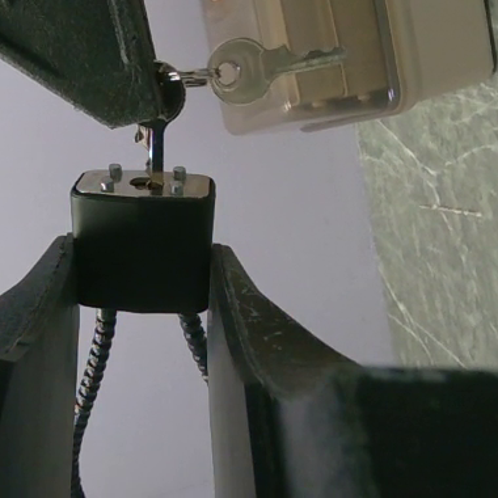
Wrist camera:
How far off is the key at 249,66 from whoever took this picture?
around 12.6 centimetres
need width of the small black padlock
around 3.2 centimetres
